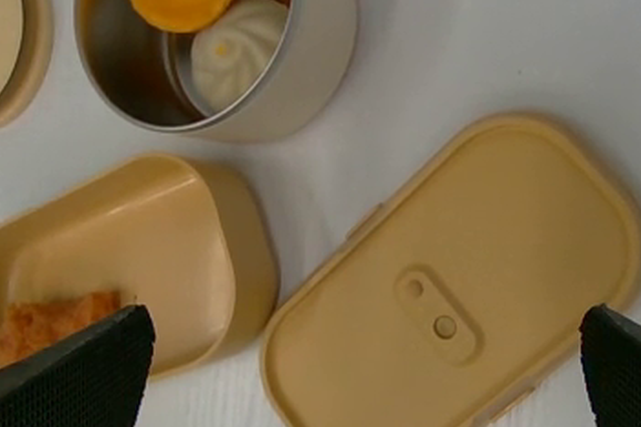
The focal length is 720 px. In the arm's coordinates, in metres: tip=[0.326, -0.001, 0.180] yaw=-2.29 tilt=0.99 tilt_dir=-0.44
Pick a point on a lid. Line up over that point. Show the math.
Lid: pixel (453, 298)
Going straight down, the gripper lands at: (514, 291)
Offset right in the image ≈ -0.026 m
Offset up in the image ≈ -0.004 m
Image right, in the arm's axes = (cos(yaw), sin(yaw)) = (cos(-2.29), sin(-2.29)) = (-0.659, -0.752)
Image up, in the arm's axes = (-sin(yaw), cos(yaw)) = (0.752, -0.659)
Move = offset right × image right + offset up × image up = -0.026 × (-0.659, -0.752) + (-0.004) × (0.752, -0.659) = (0.014, 0.022) m
Goal = tip + move = (0.326, -0.001) + (0.014, 0.022) = (0.340, 0.021) m
Length of the move = √(0.014² + 0.022²) = 0.026 m
Lined up already (within 0.02 m)? 0.026 ≥ 0.02, so no
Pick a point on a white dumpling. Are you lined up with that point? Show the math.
White dumpling: pixel (240, 55)
Going straight down, the gripper lands at: (514, 291)
Offset right in the image ≈ -0.111 m
Offset up in the image ≈ 0.101 m
Image right, in the arm's axes = (cos(yaw), sin(yaw)) = (cos(-2.29), sin(-2.29)) = (-0.659, -0.752)
Image up, in the arm's axes = (-sin(yaw), cos(yaw)) = (0.752, -0.659)
Move = offset right × image right + offset up × image up = -0.111 × (-0.659, -0.752) + 0.101 × (0.752, -0.659) = (0.149, 0.017) m
Goal = tip + move = (0.326, -0.001) + (0.149, 0.017) = (0.475, 0.016) m
Length of the move = √(0.149² + 0.017²) = 0.150 m
Lined up (within 0.02 m)? 0.150 ≥ 0.02, so no
